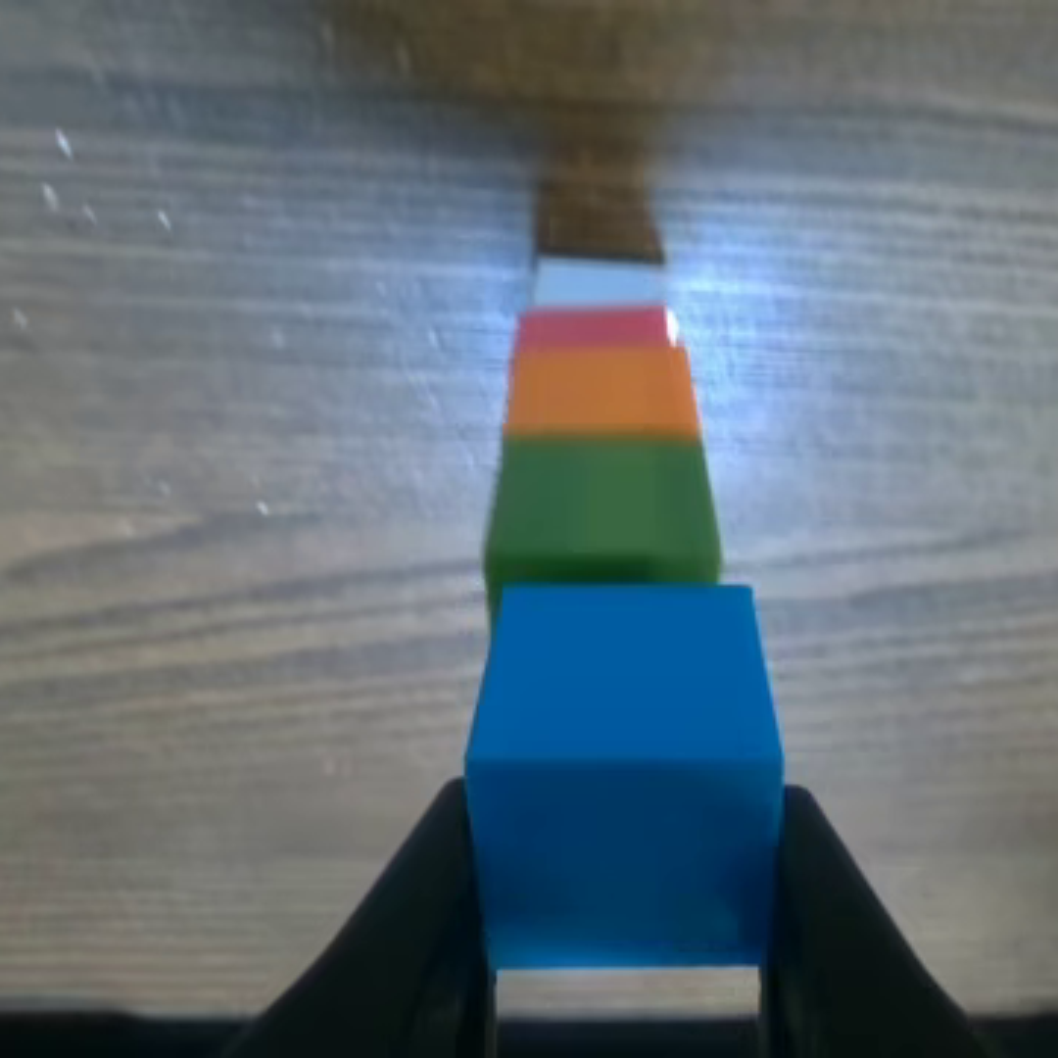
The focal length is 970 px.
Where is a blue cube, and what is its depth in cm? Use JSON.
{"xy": [627, 736], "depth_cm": 8.0}
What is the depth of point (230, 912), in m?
0.294
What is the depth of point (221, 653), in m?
0.239
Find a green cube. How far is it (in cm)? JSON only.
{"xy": [574, 530], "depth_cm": 10.7}
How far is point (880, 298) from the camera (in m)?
0.196
